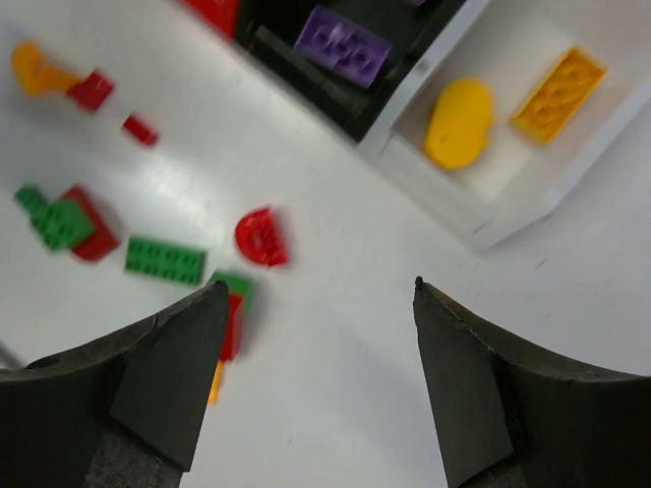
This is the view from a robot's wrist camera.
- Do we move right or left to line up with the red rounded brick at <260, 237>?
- Pretty sure it's left.
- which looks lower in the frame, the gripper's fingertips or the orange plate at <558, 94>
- The gripper's fingertips are lower in the frame.
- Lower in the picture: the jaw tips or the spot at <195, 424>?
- The spot at <195, 424> is lower in the picture.
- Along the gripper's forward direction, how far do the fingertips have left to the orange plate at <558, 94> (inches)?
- The orange plate at <558, 94>: 7.5 inches.
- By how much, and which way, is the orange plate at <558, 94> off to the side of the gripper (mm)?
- Close to 169 millimetres right.
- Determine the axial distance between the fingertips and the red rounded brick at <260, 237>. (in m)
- Roughly 0.126 metres ahead of the tips.
